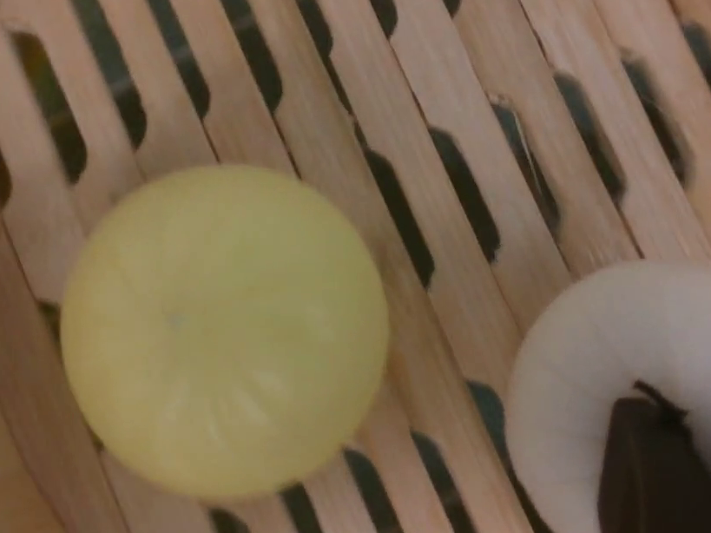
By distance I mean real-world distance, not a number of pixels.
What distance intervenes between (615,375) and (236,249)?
6.0cm

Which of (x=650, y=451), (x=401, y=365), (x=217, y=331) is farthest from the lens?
(x=401, y=365)

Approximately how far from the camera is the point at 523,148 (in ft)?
0.520

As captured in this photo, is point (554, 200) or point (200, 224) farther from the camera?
point (554, 200)

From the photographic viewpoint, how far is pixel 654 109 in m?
0.158

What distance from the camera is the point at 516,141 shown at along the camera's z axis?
15.9cm

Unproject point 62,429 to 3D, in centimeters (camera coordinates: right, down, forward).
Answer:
(-5.6, 3.1, 15.3)

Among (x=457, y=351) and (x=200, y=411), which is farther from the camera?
(x=457, y=351)

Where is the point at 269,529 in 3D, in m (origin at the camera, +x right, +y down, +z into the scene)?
(-0.016, 0.050, 0.151)

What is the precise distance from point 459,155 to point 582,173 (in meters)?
0.025

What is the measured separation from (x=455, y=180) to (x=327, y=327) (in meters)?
0.049

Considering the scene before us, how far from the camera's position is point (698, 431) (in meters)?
0.108

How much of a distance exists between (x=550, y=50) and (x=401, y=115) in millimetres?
34

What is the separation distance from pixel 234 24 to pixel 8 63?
0.044 meters

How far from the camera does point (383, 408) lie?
0.490 ft

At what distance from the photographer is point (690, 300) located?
4.55 inches

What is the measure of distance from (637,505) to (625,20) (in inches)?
4.25

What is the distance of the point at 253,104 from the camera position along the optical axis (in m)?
0.159

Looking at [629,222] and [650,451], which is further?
[629,222]

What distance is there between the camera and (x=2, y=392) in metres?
0.154

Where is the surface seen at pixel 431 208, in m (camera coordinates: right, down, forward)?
(0.015, -0.012, 0.156)

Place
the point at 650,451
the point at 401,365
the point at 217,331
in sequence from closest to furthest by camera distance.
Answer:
the point at 650,451 < the point at 217,331 < the point at 401,365

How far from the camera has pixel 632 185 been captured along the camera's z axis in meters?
0.154
